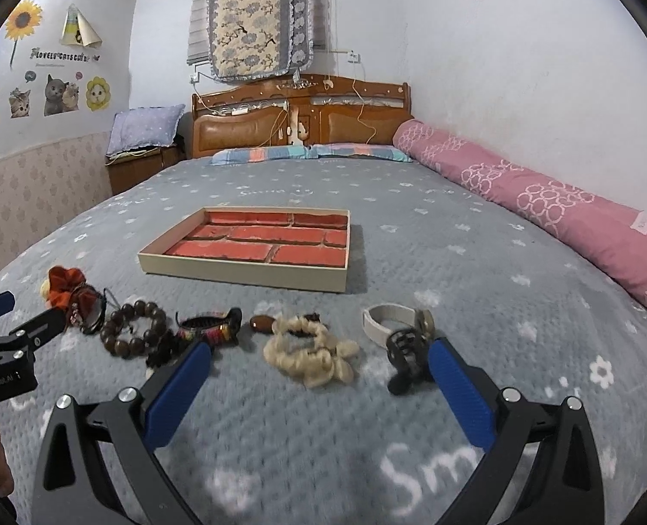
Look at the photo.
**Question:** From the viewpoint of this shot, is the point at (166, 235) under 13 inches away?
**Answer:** Nope

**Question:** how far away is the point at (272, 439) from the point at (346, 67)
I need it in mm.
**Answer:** 2326 millimeters

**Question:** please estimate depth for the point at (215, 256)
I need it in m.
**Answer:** 0.416 meters

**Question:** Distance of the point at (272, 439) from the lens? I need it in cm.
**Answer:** 15.9 centimeters

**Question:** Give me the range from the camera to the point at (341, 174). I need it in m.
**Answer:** 1.081 meters

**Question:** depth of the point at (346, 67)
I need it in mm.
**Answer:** 1715 millimeters

